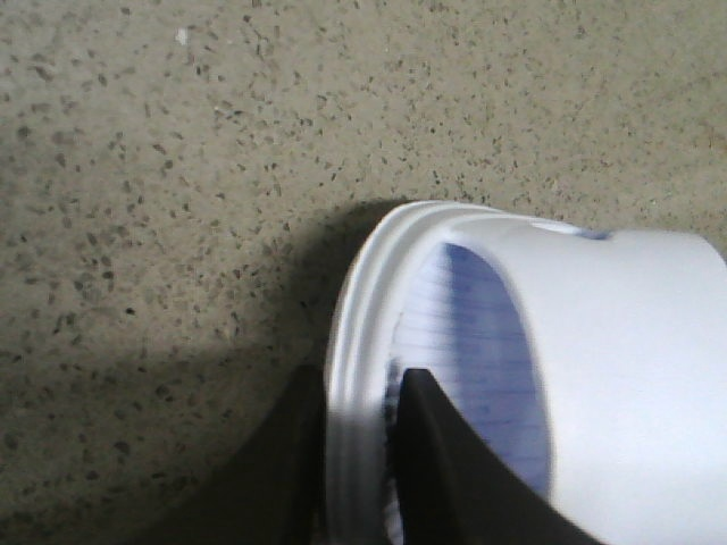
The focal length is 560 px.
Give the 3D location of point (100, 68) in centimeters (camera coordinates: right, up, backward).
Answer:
(-6.1, 4.2, -13.1)

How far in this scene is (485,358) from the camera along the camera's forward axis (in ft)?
0.457

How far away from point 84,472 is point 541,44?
0.221 meters

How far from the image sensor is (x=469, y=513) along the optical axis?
2.74 inches

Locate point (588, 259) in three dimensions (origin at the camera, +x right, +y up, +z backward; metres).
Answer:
(0.058, -0.002, -0.146)

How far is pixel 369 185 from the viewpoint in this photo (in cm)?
16.9

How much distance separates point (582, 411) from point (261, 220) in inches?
3.50

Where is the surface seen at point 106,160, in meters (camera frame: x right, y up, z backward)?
(-0.058, 0.020, -0.128)

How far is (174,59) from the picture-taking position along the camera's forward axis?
5.58 inches

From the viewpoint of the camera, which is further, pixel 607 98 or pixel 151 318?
pixel 607 98

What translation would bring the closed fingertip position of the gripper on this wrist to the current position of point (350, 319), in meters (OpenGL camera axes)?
(-0.003, 0.018, -0.002)

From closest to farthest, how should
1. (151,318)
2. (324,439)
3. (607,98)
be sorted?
(324,439)
(151,318)
(607,98)

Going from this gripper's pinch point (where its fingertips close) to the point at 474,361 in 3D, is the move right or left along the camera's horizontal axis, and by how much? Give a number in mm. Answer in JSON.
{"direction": "right", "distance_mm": 28}

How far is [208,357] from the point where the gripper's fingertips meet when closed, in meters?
0.040

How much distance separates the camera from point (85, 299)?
0.392 ft

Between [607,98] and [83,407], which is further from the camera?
[607,98]

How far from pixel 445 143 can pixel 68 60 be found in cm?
11.4

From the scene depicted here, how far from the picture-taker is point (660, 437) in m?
0.128

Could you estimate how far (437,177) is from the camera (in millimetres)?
186

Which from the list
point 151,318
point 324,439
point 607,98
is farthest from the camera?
point 607,98

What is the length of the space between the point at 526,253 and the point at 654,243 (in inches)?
1.68

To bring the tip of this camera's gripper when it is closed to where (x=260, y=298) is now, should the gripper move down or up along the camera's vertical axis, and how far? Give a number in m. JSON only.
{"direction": "up", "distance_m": 0.021}

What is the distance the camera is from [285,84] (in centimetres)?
15.9

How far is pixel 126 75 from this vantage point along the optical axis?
13.4 cm

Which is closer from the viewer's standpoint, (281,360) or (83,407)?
(83,407)

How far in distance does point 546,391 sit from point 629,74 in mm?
212

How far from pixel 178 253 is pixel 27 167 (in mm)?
35
